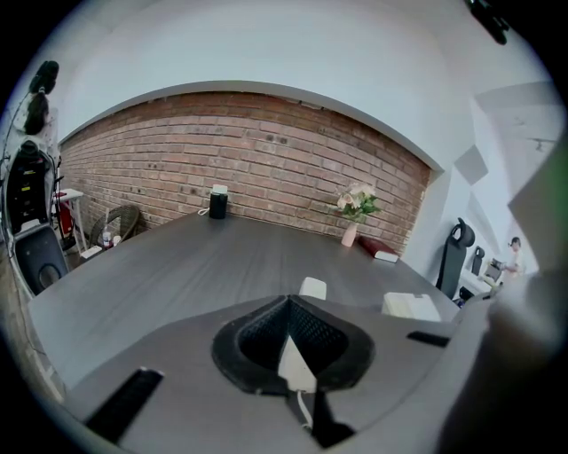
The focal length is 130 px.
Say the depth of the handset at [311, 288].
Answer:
24.1 centimetres
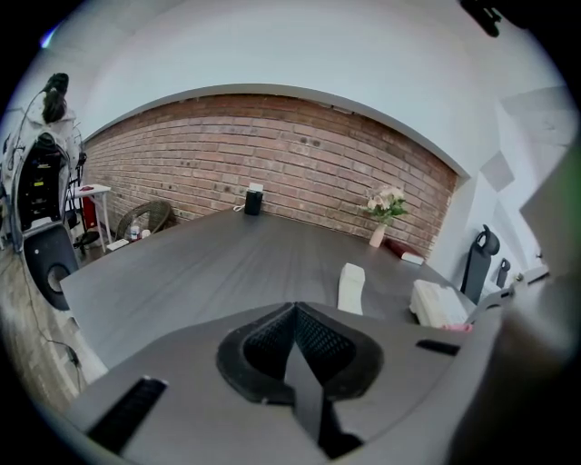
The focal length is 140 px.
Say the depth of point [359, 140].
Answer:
62.7 centimetres
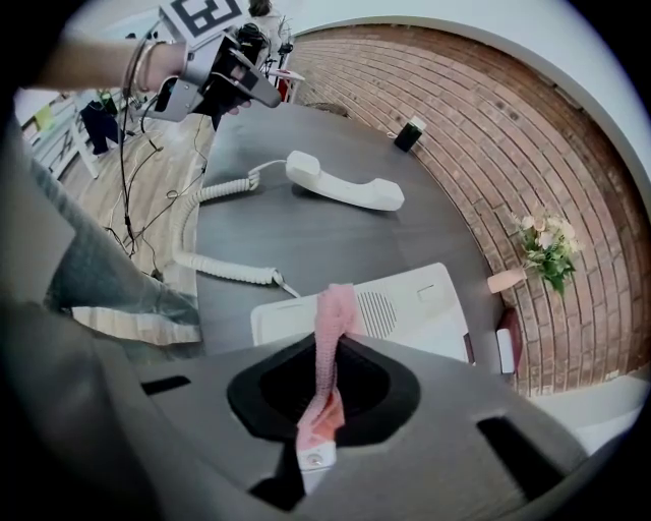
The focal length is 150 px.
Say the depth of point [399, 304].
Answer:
13.1 centimetres
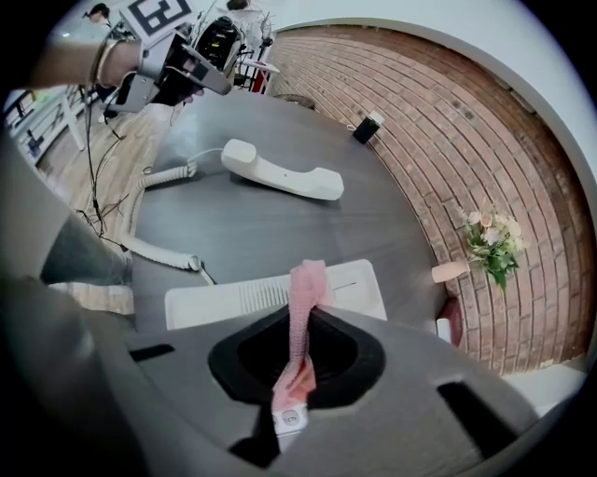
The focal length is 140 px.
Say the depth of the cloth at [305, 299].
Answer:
8.8 centimetres
